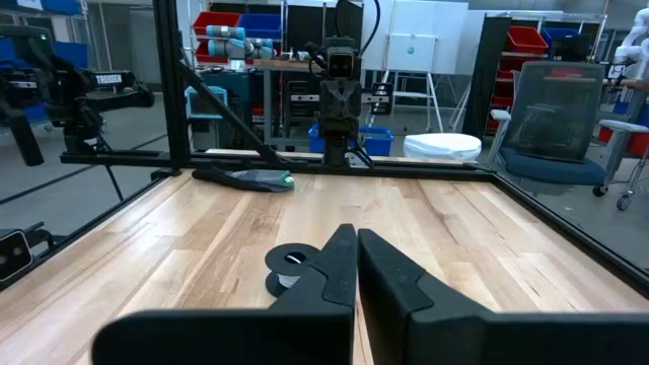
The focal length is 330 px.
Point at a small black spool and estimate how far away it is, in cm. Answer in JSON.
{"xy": [289, 258], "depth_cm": 37.3}
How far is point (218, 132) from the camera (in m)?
2.841
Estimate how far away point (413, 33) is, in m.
4.663
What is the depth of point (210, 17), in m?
4.314
